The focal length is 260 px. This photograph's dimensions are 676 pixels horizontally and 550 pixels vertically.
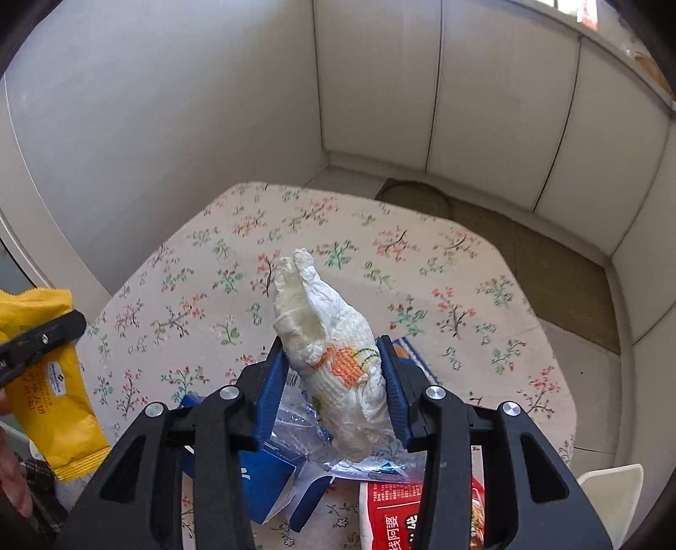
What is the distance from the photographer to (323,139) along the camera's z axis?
876mm

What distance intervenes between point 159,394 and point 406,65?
34.96 inches

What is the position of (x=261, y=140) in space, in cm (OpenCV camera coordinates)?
(-19.7, -38.4, 62.6)

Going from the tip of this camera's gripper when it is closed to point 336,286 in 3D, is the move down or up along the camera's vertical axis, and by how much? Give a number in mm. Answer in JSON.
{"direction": "up", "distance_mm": 30}

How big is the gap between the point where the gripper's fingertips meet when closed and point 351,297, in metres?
0.133

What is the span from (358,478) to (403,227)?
284 millimetres

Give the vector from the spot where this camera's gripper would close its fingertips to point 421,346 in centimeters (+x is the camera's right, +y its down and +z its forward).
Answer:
(8.1, 2.5, 9.8)

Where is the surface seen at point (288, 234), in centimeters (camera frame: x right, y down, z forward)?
(-5.6, -5.7, 32.1)

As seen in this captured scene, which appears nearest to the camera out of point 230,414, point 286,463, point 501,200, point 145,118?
point 230,414

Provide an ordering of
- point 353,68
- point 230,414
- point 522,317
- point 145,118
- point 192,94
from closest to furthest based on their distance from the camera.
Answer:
point 230,414 → point 522,317 → point 145,118 → point 192,94 → point 353,68

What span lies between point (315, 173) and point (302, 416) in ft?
3.008

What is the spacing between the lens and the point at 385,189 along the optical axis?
85.0 cm

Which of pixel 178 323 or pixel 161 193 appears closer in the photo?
pixel 178 323

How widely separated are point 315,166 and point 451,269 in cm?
78.2

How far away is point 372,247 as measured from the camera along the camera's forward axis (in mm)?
303

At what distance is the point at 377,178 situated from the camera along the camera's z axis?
91.4 cm

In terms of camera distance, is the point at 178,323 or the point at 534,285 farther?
the point at 534,285

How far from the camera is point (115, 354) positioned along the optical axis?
226mm

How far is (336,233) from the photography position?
0.318 metres

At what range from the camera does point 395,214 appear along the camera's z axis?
0.338 meters

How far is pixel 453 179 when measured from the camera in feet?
2.455

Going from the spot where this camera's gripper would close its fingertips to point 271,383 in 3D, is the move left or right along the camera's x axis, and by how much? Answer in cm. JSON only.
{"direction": "left", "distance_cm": 2.3}

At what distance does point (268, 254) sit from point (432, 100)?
2.209ft

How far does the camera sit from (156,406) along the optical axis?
2.49 inches

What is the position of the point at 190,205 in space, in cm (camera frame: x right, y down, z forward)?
(-32.4, -16.9, 51.2)

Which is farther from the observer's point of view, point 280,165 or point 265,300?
point 280,165

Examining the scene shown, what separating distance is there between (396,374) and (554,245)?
3.165 ft
